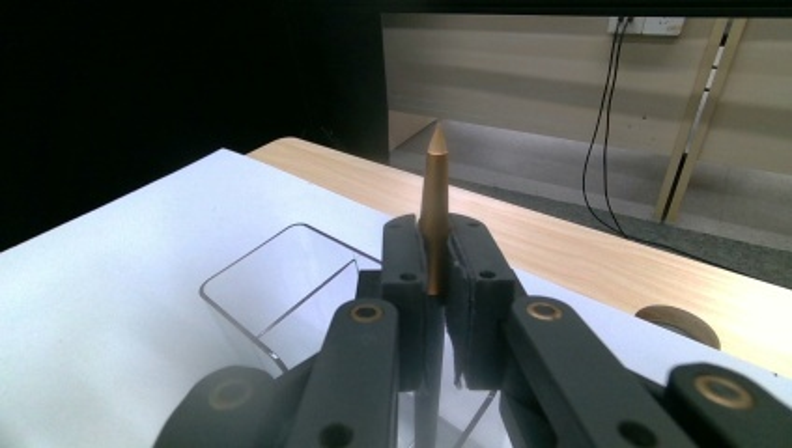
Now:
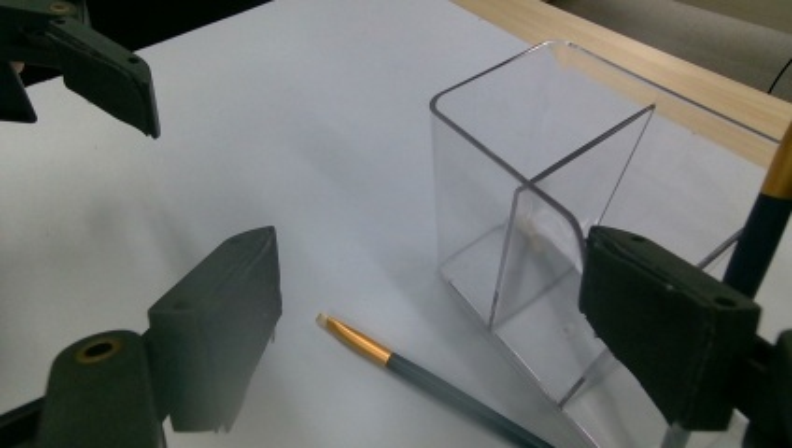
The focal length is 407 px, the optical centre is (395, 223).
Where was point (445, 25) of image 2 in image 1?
[283, 192]
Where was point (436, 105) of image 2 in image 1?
[203, 290]
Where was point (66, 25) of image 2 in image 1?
out of view
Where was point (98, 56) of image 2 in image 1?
moved
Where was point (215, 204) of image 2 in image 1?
[58, 399]
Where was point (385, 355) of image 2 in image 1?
out of view
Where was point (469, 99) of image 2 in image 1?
[237, 277]
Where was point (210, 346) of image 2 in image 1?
on the gripper
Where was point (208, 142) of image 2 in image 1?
[56, 337]
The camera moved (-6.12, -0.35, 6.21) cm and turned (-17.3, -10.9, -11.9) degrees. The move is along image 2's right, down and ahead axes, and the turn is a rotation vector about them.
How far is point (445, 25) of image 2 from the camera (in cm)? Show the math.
Match in image 1: (283, 192)
Lens distortion: small
Without the rotation = (283, 192) rotated by (17.3, 10.9, 11.9) degrees = (380, 49)
Disparity in x = 380 - 445 = -65 px
Pixels from centre = 380 - 395 = -15 px
Depth = (focal length * move right - pixels from centre * move ahead) / disparity = (407 * (-6.12) - (-15) * 6.21) / (-65) = (-2490.84 - (-93.15)) / (-65) = -2397.69 / (-65) = 36.9 cm
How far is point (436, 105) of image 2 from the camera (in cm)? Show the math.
Match in image 1: (203, 290)
Lens distortion: small
Without the rotation = (203, 290) rotated by (17.3, 10.9, 11.9) degrees = (293, 135)
Disparity in x = 293 - 436 = -143 px
Pixels from centre = 293 - 395 = -102 px
Depth = (focal length * move right - pixels from centre * move ahead) / disparity = (407 * (-6.12) - (-102) * 6.21) / (-143) = (-2490.84 - (-633.42)) / (-143) = -1857.42 / (-143) = 13.0 cm
